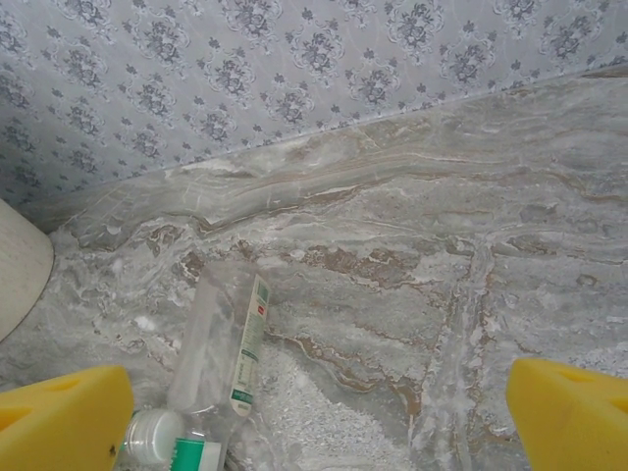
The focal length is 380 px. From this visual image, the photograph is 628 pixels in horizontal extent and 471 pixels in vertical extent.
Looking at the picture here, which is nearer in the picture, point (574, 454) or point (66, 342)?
point (574, 454)

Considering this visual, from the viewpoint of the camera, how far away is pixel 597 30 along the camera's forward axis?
1.444 feet

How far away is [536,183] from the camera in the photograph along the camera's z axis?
0.39 meters

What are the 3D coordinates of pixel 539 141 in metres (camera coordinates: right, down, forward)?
(0.244, -0.103, 0.414)

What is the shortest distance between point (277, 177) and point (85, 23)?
0.912 feet

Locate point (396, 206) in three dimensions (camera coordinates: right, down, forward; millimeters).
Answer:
(89, -32, 419)

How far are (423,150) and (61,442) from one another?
44.5 centimetres

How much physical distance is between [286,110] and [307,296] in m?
0.28

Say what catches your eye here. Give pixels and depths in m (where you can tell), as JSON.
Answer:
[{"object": "clear green-and-white-labelled bottle", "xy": [221, 335]}, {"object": "white-capped bottle", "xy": [152, 436], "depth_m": 0.303}]

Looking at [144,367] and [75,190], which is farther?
[75,190]

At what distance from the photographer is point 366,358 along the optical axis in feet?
1.09

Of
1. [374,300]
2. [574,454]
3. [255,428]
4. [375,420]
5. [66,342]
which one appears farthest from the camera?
[66,342]

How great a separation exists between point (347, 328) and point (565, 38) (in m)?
0.42

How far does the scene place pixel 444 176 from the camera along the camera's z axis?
0.42m

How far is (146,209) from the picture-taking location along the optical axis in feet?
1.78

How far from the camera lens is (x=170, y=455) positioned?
30.8 centimetres

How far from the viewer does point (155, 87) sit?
498mm

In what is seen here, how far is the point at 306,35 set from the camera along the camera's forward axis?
1.460ft
